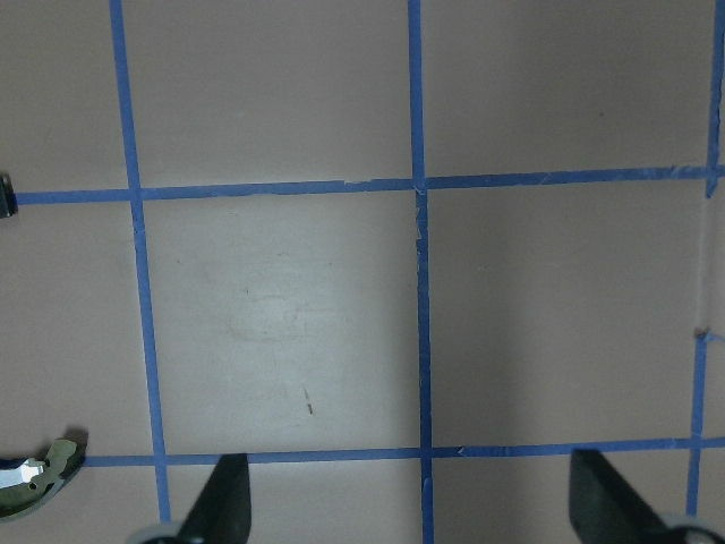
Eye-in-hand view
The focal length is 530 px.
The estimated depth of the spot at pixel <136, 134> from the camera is 17.1 inches.
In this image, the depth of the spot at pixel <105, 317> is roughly 18.0 inches.
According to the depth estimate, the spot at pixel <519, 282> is 17.7 inches from the camera.
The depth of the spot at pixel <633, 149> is 17.0 inches.
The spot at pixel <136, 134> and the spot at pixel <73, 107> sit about 2.2 inches from each other.
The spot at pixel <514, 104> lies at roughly 16.9 inches from the camera.
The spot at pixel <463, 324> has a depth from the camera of 18.0 inches.
